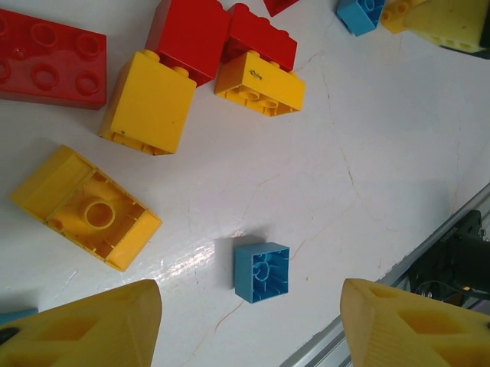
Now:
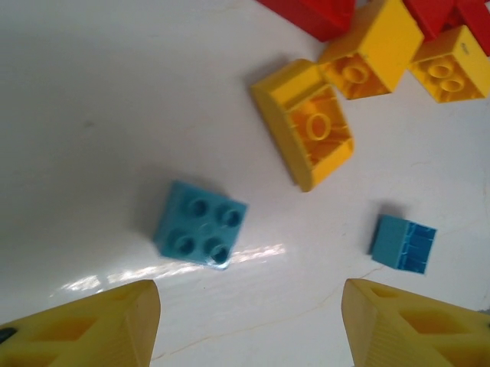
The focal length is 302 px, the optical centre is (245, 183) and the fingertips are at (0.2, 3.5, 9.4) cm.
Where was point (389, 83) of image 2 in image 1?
[167, 146]
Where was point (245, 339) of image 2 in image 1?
out of view
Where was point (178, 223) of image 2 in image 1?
out of view
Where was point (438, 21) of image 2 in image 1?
[210, 61]
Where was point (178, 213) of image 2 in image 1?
out of view
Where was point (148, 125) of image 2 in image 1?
out of view
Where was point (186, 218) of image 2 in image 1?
out of view
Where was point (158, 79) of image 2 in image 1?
out of view
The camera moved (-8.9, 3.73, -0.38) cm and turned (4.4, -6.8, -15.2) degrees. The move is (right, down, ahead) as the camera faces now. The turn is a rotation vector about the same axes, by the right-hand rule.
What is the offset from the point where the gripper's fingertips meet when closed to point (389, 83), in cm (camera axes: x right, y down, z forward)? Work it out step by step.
In image 1: (167, 146)
Lens distortion: small
With the camera's turn undone = (167, 146) rotated by (-4.4, 6.8, 15.2) degrees = (213, 156)
Disparity in x = 213 - 389 = -176 px
Pixels from centre = 213 - 245 = -32 px
Depth = (focal length * move right - pixels from centre * move ahead) / disparity = (302 * (-8.9) - (-32) * (-0.38)) / (-176) = (-2687.8 - 12.16) / (-176) = -2699.96 / (-176) = 15.3 cm
Right of the camera = (x - centre x) * depth / focal length = (389 - 245) * 15.3 / 302 = 7.3 cm
Down from the camera = (y - centre y) * depth / focal length = (83 - 183) * 15.3 / 302 = -5.1 cm
From the fingertips = (right, down, depth) - fingertips = (7.3, -5.1, 15.3) - (0.2, 3.5, 9.4) = (7.1, -8.6, 5.9) cm
Between the fingers? no
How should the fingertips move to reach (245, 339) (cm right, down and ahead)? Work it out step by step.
In image 1: out of view, so can't triangulate
Depth ≈ 16.8 cm
Right of the camera = (x - centre x) * depth / focal length = (245 - 245) * 16.8 / 302 = 0.0 cm
Down from the camera = (y - centre y) * depth / focal length = (339 - 183) * 16.8 / 302 = 8.7 cm
From the fingertips = (right, down, depth) - fingertips = (0.0, 8.7, 16.8) - (0.2, 3.5, 9.4) = (-0.2, 5.2, 7.4) cm
Between the fingers? no
